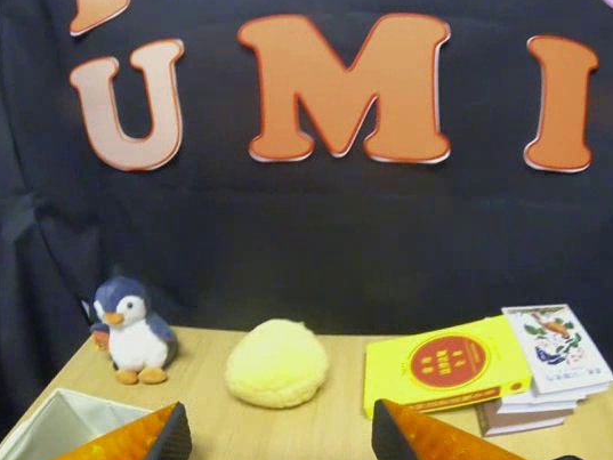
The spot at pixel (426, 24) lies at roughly 22 inches from the camera.
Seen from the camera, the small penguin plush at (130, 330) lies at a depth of 23 inches.
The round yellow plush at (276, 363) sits 21 inches from the camera.
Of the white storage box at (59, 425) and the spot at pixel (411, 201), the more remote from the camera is the spot at pixel (411, 201).
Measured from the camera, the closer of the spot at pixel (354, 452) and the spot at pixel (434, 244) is the spot at pixel (354, 452).
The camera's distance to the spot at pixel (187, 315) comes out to 37 inches.
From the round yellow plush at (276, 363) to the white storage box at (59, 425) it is 14 inches.
